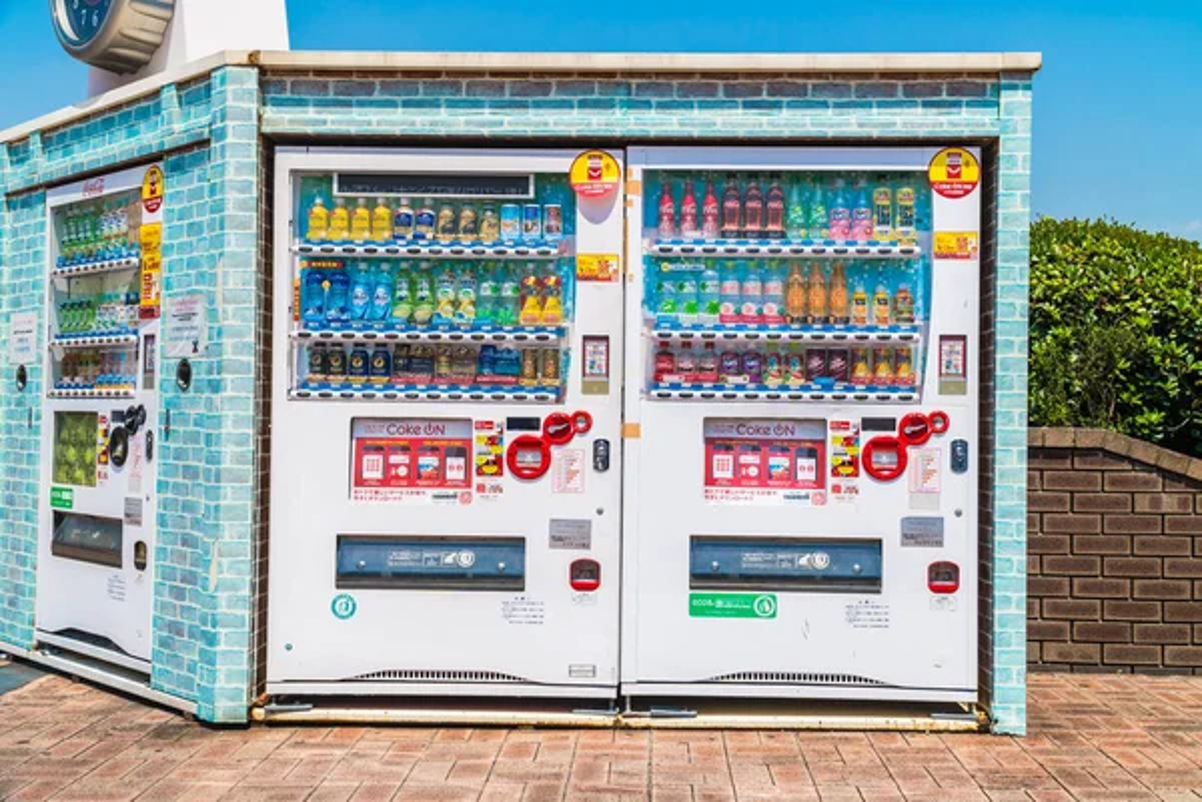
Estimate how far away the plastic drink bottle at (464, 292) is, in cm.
632.4
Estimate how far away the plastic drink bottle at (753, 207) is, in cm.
625.0
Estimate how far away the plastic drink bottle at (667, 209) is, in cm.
623.8
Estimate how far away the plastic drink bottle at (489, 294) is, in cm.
637.1
